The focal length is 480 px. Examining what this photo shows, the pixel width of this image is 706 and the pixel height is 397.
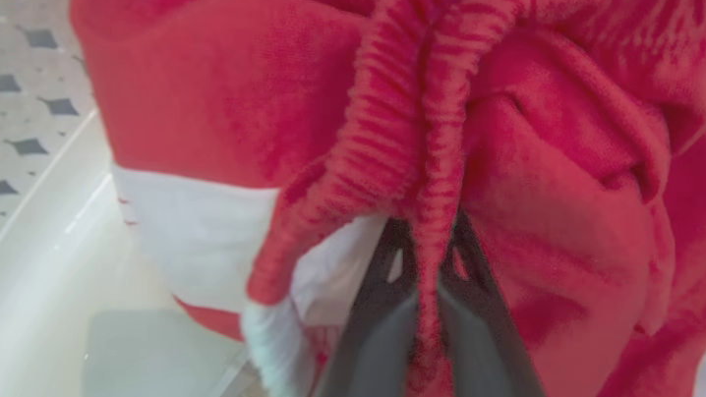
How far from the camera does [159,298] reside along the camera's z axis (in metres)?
0.149

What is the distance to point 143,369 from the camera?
5.95 inches

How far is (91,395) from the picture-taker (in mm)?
152

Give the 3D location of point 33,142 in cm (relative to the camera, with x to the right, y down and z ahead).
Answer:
(-7.5, -1.3, 12.7)

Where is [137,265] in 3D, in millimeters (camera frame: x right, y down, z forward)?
(-60, 19, 148)

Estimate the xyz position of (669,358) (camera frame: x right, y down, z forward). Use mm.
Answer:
(78, 40, 108)

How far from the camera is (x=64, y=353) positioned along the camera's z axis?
0.495ft

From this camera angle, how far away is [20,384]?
151 mm

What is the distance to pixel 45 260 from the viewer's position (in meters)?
0.145

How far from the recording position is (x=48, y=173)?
135mm

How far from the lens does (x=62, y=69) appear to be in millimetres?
119

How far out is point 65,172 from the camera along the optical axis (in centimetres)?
13.8
